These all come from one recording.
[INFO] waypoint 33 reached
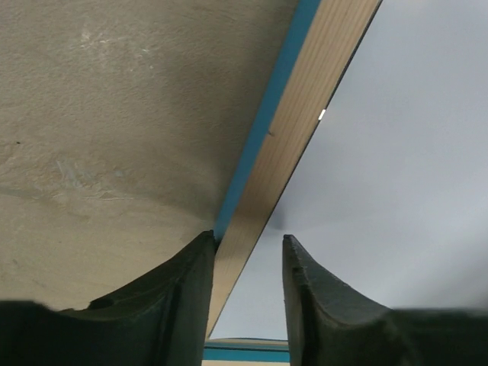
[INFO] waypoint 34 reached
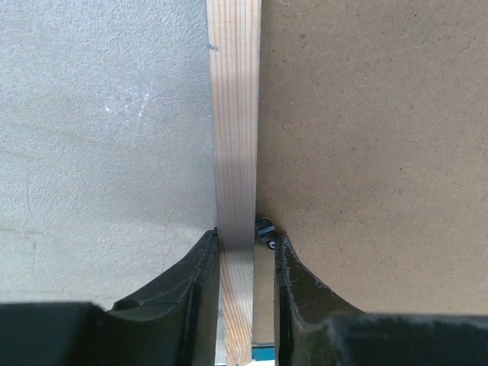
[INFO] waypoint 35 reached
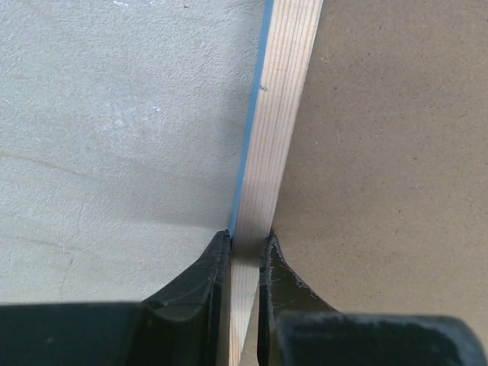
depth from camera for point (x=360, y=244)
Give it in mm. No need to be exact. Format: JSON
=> {"estimate_mm": 162}
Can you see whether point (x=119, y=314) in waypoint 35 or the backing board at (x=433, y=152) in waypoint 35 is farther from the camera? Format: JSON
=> {"estimate": "backing board at (x=433, y=152) in waypoint 35"}
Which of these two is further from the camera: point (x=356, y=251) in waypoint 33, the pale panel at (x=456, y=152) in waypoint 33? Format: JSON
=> {"estimate": "point (x=356, y=251) in waypoint 33"}
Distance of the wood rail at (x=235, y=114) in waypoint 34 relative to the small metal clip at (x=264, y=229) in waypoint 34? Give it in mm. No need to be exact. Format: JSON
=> {"estimate_mm": 56}
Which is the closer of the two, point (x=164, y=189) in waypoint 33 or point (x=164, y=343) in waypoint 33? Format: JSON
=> {"estimate": "point (x=164, y=343) in waypoint 33"}
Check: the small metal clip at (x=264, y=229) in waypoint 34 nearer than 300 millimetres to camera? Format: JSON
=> {"estimate": true}
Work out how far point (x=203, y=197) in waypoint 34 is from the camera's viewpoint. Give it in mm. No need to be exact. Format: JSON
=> {"estimate_mm": 144}
